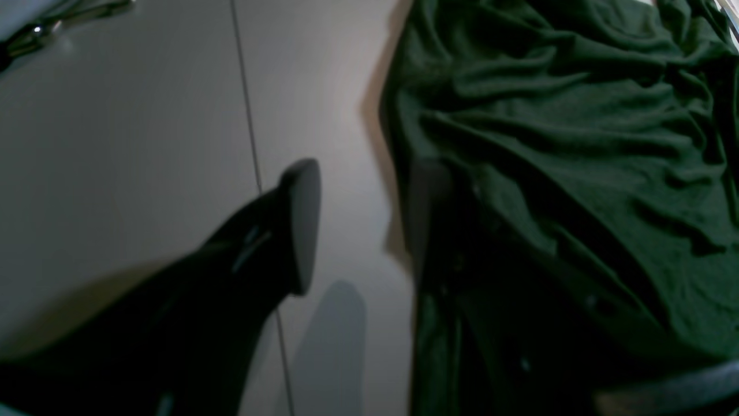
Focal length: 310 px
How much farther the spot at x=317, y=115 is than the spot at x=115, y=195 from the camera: 4.2 cm.
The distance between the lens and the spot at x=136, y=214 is 12.4 cm.
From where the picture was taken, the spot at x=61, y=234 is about 11.4 cm away.
